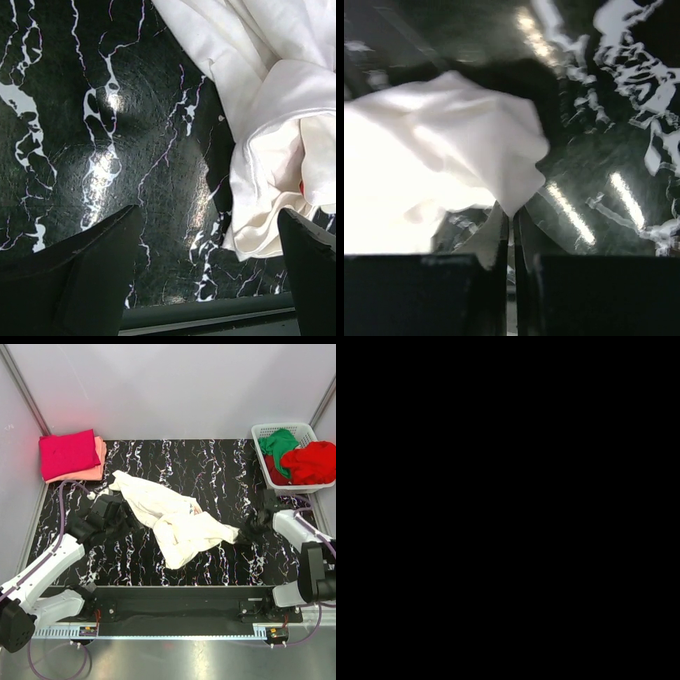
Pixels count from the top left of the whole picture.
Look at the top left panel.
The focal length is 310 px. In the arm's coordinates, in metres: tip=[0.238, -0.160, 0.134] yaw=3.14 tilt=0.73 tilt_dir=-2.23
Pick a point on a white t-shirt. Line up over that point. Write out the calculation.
White t-shirt: at (299, 102)
Going straight down, the gripper lands at: (138, 158)
Offset right in the image ≈ 0.101 m
Offset up in the image ≈ 0.047 m
Image right, in the arm's axes = (cos(yaw), sin(yaw)) = (cos(3.14), sin(3.14)) = (-1.000, 0.002)
Image up, in the arm's axes = (-sin(yaw), cos(yaw)) = (-0.002, -1.000)
Move = offset right * image right + offset up * image up = 0.101 * (-1.000, 0.002) + 0.047 * (-0.002, -1.000) = (-0.101, -0.047) m
New position = tip + move = (0.238, -0.160) + (-0.101, -0.047) = (0.137, -0.207) m
Distance to move = sqrt((-0.101)^2 + (-0.047)^2) = 0.111 m
Lined up already (within 0.02 m)? 0.111 >= 0.02, so no
